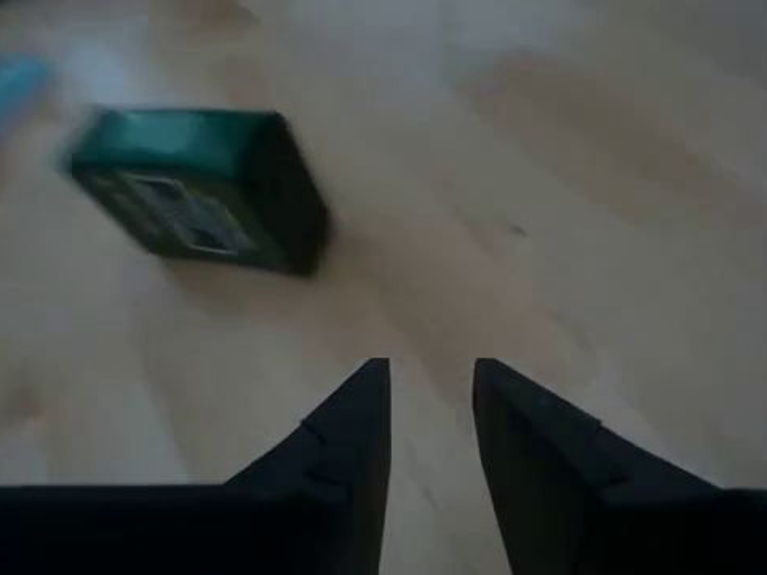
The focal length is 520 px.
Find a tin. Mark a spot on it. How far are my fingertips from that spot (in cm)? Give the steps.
Where the fingertips would meet: at (433, 378), depth ≈ 10.9 cm
Tin: at (195, 189), depth ≈ 17.0 cm
Ahead = object depth - fingertip depth = 17.0 - 10.9 = 6.1 cm
Right of the fingertips ≈ -7.2 cm
Down from the fingertips ≈ -5.2 cm
Distance = √(ahead² + right² + down²) = √(6.1² + (-7.2)² + (-5.2)²) = 10.8 cm
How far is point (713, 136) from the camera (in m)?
0.19
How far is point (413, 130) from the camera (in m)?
0.23
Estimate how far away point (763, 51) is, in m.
0.21
